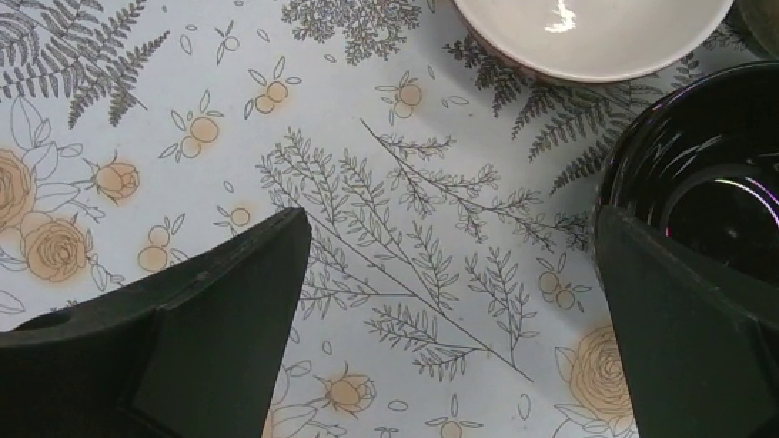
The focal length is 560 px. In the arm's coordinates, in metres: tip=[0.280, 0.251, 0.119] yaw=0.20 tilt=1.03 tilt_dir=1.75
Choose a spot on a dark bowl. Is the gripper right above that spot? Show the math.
Dark bowl: pixel (772, 167)
Spot straight below the gripper: (448, 228)
Offset right in the picture ≈ 0.124 m
Offset up in the picture ≈ 0.022 m
Picture right, in the arm's axes = (cos(yaw), sin(yaw)) = (cos(0.20), sin(0.20)) = (0.980, 0.199)
Picture up, in the arm's axes = (-sin(yaw), cos(yaw)) = (-0.199, 0.980)
Move = offset right · picture right + offset up · picture up = 0.124 · (0.980, 0.199) + 0.022 · (-0.199, 0.980) = (0.117, 0.046) m
Target = tip + move = (0.280, 0.251) + (0.117, 0.046) = (0.397, 0.297) m
Distance to move = √(0.117² + 0.046²) = 0.126 m
Lined up (within 0.02 m)? 0.126 ≥ 0.02, so no
